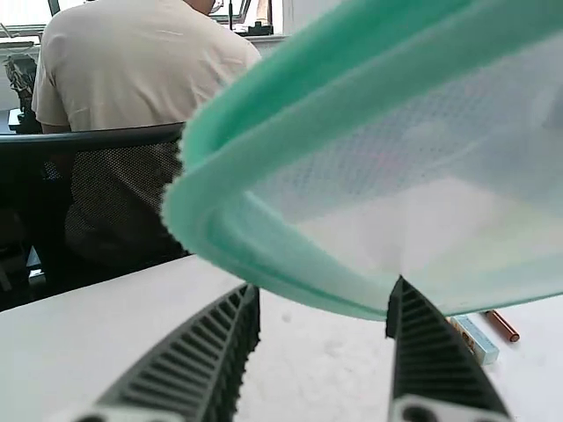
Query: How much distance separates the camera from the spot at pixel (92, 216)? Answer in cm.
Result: 73.4 cm
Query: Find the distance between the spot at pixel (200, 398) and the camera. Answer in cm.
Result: 8.3 cm
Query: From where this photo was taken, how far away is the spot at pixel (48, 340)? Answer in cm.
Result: 47.8 cm
